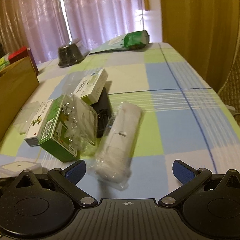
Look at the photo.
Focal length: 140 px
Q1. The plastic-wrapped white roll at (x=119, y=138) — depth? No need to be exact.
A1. About 19 cm

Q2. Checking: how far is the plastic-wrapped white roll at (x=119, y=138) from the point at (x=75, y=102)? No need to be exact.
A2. About 8 cm

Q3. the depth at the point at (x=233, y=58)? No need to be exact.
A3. About 60 cm

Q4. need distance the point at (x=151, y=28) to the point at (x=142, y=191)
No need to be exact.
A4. About 143 cm

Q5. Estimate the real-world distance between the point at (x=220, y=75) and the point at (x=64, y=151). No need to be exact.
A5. About 97 cm

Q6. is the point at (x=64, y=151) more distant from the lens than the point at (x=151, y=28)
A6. No

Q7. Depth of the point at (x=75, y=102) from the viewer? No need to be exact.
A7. About 20 cm

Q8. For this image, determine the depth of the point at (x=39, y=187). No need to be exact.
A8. About 6 cm

